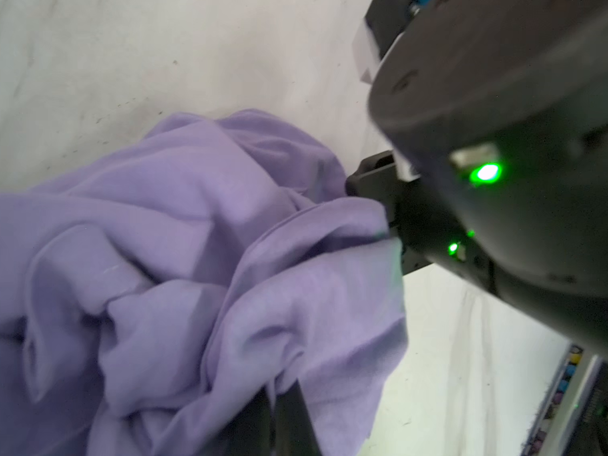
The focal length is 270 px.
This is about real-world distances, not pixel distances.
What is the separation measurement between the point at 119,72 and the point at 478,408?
0.415 meters

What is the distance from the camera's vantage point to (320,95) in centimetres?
26.0

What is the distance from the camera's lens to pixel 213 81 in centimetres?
23.5

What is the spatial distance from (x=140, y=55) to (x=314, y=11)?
171mm

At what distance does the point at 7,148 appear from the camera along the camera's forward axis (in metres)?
0.184

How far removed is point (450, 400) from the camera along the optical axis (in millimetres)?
249

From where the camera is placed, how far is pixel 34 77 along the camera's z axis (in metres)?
0.196

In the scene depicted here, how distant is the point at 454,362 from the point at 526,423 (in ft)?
0.284

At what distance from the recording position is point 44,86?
0.197 metres

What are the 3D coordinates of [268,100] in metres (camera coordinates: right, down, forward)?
(-0.034, -0.109, 0.245)

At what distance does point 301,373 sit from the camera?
91 millimetres

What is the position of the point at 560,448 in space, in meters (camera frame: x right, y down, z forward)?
(0.234, 0.190, 0.273)

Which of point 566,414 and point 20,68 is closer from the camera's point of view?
point 20,68

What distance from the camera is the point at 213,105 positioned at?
0.231m

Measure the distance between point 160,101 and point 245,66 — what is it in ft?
0.271

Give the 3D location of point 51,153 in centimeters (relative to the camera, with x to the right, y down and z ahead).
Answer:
(-19.8, -5.5, 19.2)

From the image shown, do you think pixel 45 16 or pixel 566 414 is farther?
pixel 566 414

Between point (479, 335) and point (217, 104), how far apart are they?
1.013 feet

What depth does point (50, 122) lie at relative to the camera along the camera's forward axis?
0.195 metres

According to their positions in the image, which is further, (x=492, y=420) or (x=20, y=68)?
(x=492, y=420)

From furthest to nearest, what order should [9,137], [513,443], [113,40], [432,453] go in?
[513,443] → [432,453] → [113,40] → [9,137]

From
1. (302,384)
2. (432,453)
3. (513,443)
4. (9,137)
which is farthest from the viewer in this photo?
(513,443)

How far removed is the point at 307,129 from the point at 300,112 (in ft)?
0.053
